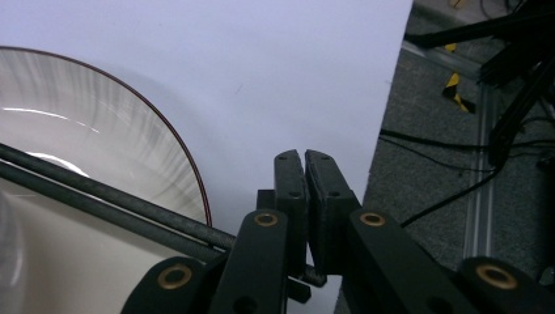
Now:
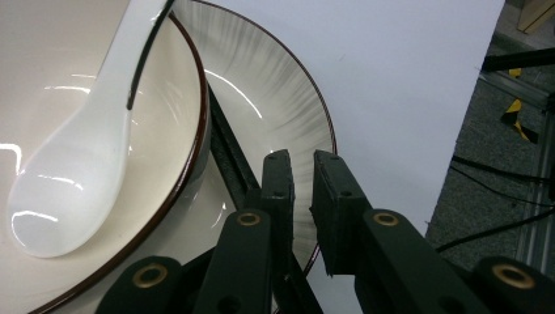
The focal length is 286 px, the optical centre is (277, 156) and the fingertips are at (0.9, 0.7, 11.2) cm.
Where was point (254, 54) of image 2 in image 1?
[117, 109]
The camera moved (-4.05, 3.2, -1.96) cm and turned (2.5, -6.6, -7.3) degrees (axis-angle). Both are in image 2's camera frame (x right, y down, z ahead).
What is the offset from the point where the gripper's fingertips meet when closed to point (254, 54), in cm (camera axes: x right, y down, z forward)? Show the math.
Same point in image 1: (117, 109)
Lens distortion: small
Corrected for the turn = (117, 109) rotated by (-2.5, 6.6, 7.3) degrees = (165, 107)
Disparity in x = 165 − 254 = -89 px
Pixels from centre = 165 − 277 = -112 px
Depth = (focal length × move right − pixels from centre × move ahead) / disparity = (286 × (-4.05) − (-112) × (-1.96)) / (-89) = (-1158.3 − 219.52) / (-89) = -1377.82 / (-89) = 15.5 cm
Right of the camera = (x − centre x) × depth / focal length = (254 − 277) × 15.5 / 286 = -1.2 cm
Down from the camera = (y − centre y) × depth / focal length = (54 − 156) × 15.5 / 286 = -5.5 cm
Offset = (right, down, depth) − fingertips = (-1.2, -5.5, 15.5) − (0.9, 0.7, 11.2) = (-2.1, -6.2, 4.3) cm
Between the fingers? no
